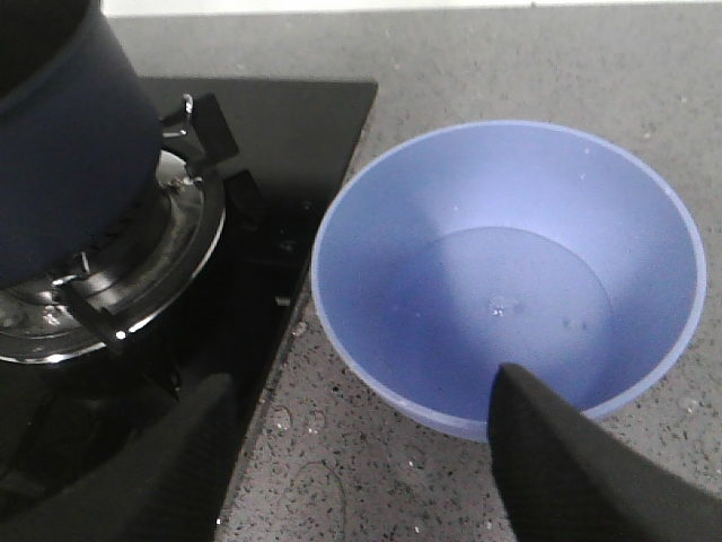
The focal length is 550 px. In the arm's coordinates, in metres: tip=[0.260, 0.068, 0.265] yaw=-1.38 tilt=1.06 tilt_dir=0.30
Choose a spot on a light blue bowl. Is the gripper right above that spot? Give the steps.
Light blue bowl: pixel (492, 243)
Spot straight below the gripper: below the picture
Offset right in the picture: about 0.046 m
Offset up in the picture: about 0.137 m
Picture right, in the arm's axes = (cos(yaw), sin(yaw)) = (cos(-1.38), sin(-1.38)) = (0.190, -0.982)
Picture up, in the arm's axes = (-sin(yaw), cos(yaw)) = (0.982, 0.190)
Move = offset right * picture right + offset up * picture up = 0.046 * (0.190, -0.982) + 0.137 * (0.982, 0.190) = (0.143, -0.019) m
New position = tip + move = (0.260, 0.068) + (0.143, -0.019) = (0.403, 0.049) m
Length of the move = sqrt(0.143^2 + (-0.019)^2) = 0.144 m
Lined up (within 0.02 m)? 0.144 >= 0.02, so no
